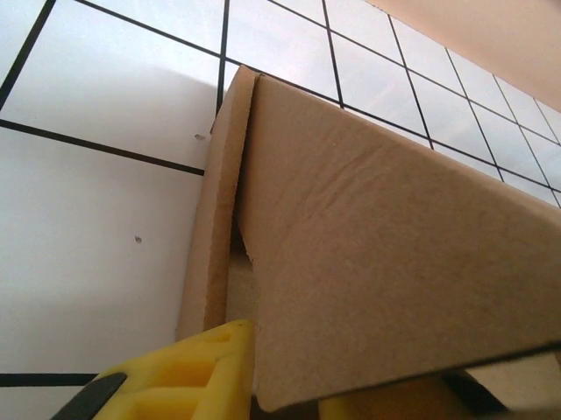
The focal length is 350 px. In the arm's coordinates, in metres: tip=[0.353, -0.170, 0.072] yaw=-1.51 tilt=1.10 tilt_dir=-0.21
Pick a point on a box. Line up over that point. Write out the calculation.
Box: pixel (401, 266)
Where the gripper would land: (284, 338)
Error right in the picture ≈ -0.006 m, ignoring height (the point only appears right of the landing spot because of the viewpoint)
Error up in the picture ≈ 0.000 m
Picture right, in the arm's axes = (cos(yaw), sin(yaw)) = (cos(-1.51), sin(-1.51)) = (0.061, -0.998)
Picture up, in the arm's axes = (-sin(yaw), cos(yaw)) = (0.998, 0.061)
Move = error right * picture right + error up * picture up = -0.006 * (0.061, -0.998) + 0.000 * (0.998, 0.061) = (0.000, 0.006) m
Goal = tip + move = (0.353, -0.170) + (0.000, 0.006) = (0.353, -0.164) m
Distance to move = sqrt(0.000^2 + 0.006^2) = 0.006 m
Lined up to begin with (within 0.02 m)? 0.006 < 0.02, so yes
